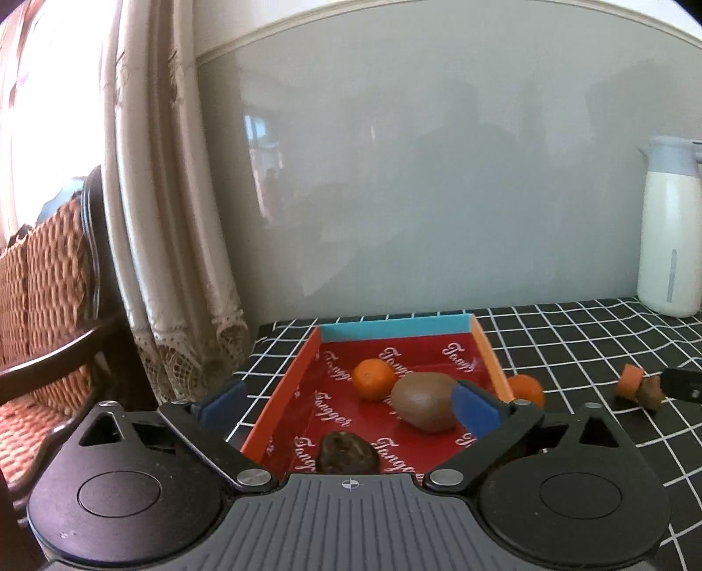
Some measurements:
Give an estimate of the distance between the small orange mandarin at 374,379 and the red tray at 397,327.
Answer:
7 centimeters
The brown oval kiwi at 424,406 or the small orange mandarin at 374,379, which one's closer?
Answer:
the brown oval kiwi
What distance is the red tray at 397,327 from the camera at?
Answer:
35 centimeters
